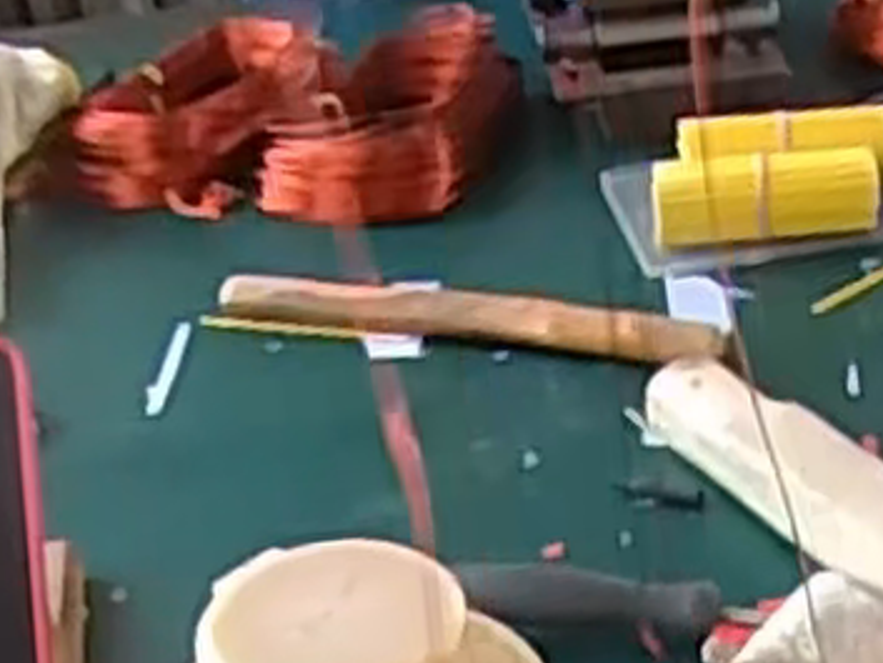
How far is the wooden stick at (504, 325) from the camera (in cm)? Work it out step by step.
Endpoints: (220, 289), (726, 348)
Actual span ≈ 23.8 cm
Span in the image = √((726 − 220)² + (348 − 289)²) = 509 px
Focal length ≈ 1780 px
Depth = focal length × actual span ÷ span in the image = 1780 × 23.8 ÷ 509 = 83.2 cm
